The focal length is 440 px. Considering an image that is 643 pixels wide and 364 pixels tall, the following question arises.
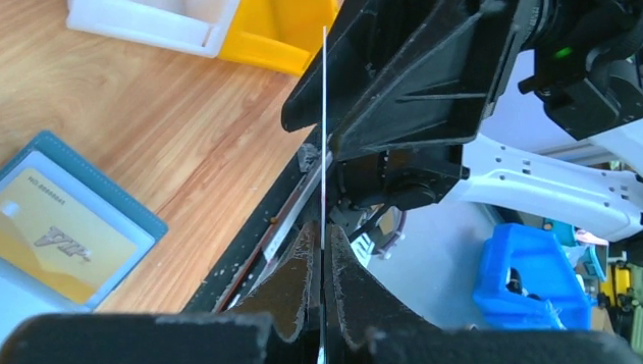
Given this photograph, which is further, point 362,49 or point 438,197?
point 438,197

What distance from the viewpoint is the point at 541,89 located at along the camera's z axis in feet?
0.93

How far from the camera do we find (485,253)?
30.18 inches

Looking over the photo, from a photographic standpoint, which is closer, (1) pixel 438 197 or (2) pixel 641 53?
(2) pixel 641 53

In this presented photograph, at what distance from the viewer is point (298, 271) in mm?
99

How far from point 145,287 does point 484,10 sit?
0.982 feet

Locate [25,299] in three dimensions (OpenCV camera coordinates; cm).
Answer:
(-18.3, 7.3, 27.2)

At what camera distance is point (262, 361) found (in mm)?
32

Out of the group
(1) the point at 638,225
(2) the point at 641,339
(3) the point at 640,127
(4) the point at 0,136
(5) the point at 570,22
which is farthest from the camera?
(2) the point at 641,339

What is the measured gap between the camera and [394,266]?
0.58m

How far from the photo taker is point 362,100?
18.0 centimetres

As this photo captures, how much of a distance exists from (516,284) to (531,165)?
0.44 meters

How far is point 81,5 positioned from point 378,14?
217mm

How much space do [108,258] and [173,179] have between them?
3.67 inches

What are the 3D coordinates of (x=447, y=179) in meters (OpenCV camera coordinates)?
(0.120, -0.002, 0.416)

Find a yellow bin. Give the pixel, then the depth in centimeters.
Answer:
[279,4], 48.8 centimeters

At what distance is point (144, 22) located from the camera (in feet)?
1.09

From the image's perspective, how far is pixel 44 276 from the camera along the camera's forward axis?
283 millimetres
